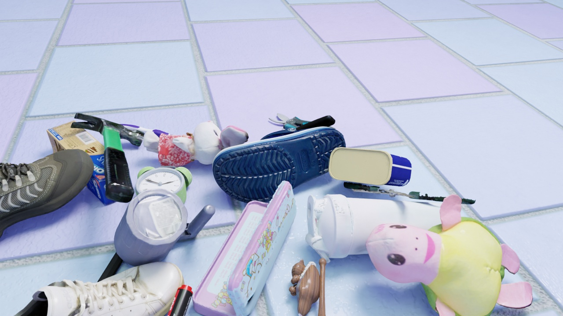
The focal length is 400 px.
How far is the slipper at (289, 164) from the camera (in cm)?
72.8
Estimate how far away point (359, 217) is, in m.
0.56
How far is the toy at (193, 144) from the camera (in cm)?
75.7
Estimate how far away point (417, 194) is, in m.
0.66
